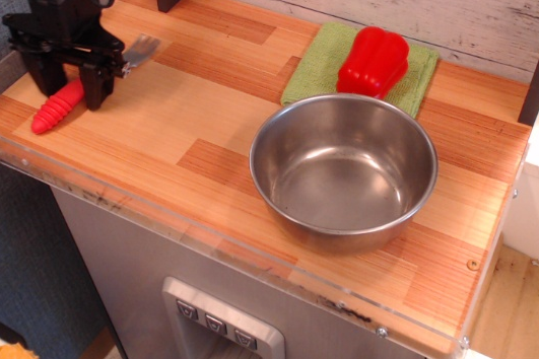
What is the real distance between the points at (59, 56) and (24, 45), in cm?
2.7
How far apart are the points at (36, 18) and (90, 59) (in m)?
0.048
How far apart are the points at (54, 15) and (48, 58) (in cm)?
5.7
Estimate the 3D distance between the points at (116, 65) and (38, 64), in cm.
6.8
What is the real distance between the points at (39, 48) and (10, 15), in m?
0.033
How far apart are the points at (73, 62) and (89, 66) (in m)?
0.024
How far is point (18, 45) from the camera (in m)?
0.482
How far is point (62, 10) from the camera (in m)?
0.442
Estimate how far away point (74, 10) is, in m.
0.457
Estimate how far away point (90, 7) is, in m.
0.477
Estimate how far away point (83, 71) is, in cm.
47.3
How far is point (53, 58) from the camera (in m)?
0.490
